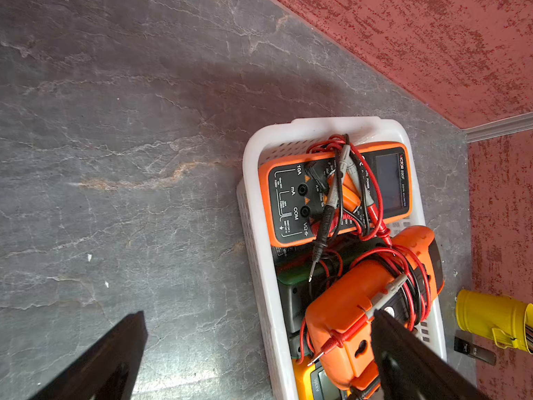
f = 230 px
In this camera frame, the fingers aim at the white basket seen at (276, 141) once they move up.
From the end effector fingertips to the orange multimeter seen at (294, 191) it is 0.129m.
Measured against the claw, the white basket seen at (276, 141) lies right.
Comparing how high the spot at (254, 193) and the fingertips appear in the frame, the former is higher.
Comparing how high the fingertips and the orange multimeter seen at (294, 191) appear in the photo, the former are lower.
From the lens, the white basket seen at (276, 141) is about 0.212m away.
